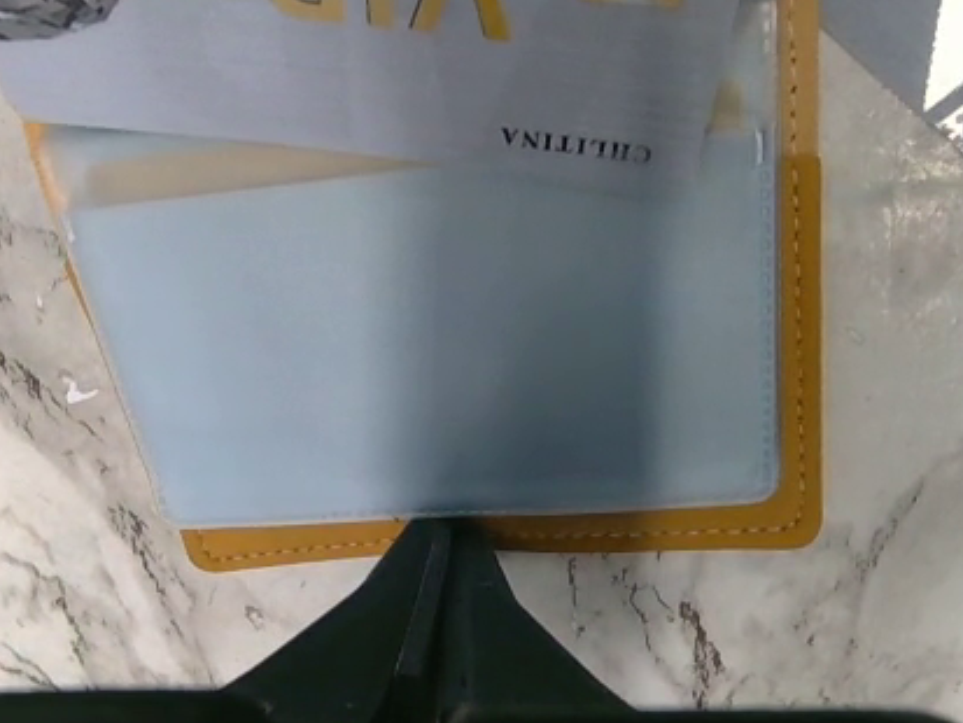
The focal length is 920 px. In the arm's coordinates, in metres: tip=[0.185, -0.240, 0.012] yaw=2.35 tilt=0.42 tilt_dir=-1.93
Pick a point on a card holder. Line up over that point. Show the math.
Card holder: at (455, 353)
Going straight down, the gripper lands at: (451, 532)
Gap right in the image: about 0.004 m
Gap up in the image: about 0.038 m
Image right, in the arm's axes = (cos(yaw), sin(yaw)) = (cos(2.35), sin(2.35)) = (-0.703, 0.711)
Image up, in the arm's axes = (-sin(yaw), cos(yaw)) = (-0.711, -0.703)
Move = gap right * image right + gap up * image up = 0.004 * (-0.703, 0.711) + 0.038 * (-0.711, -0.703) = (-0.030, -0.024) m
Target = tip + move = (0.185, -0.240) + (-0.030, -0.024) = (0.155, -0.264) m
Distance to move = sqrt((-0.030)^2 + (-0.024)^2) = 0.038 m
Lined up before moving (within 0.02 m)? 0.038 >= 0.02, so no
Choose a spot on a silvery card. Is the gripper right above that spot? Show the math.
Silvery card: at (409, 3)
Going straight down, the gripper lands at: (451, 532)
Gap right in the image: about 0.002 m
Gap up in the image: about 0.081 m
Image right, in the arm's axes = (cos(yaw), sin(yaw)) = (cos(2.35), sin(2.35)) = (-0.703, 0.711)
Image up, in the arm's axes = (-sin(yaw), cos(yaw)) = (-0.711, -0.703)
Move = gap right * image right + gap up * image up = 0.002 * (-0.703, 0.711) + 0.081 * (-0.711, -0.703) = (-0.059, -0.056) m
Target = tip + move = (0.185, -0.240) + (-0.059, -0.056) = (0.126, -0.296) m
Distance to move = sqrt((-0.059)^2 + (-0.056)^2) = 0.081 m
Lined up (within 0.02 m)? 0.081 >= 0.02, so no
